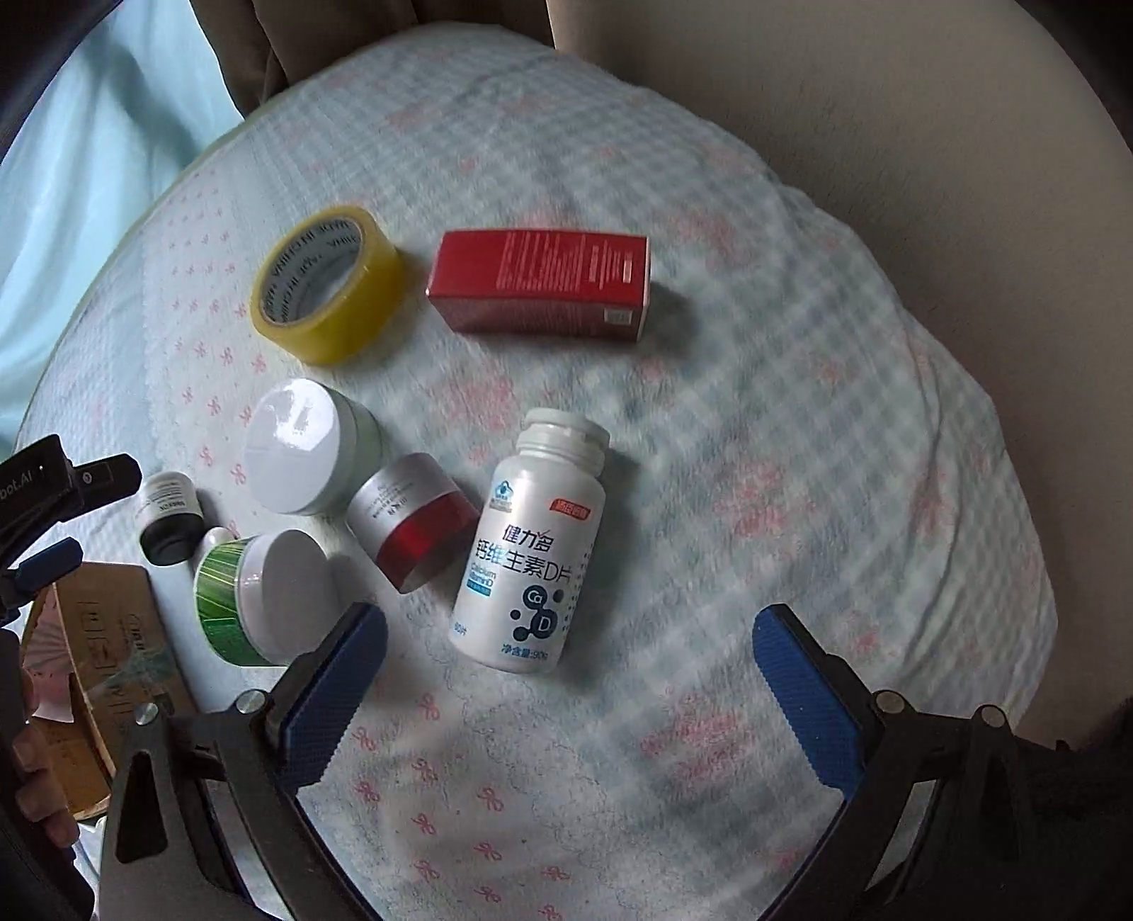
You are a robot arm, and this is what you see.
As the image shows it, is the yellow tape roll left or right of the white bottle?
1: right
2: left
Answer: 2
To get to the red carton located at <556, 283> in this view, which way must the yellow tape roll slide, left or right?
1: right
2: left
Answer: 1
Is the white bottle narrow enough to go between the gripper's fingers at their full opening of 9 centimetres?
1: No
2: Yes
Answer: 2
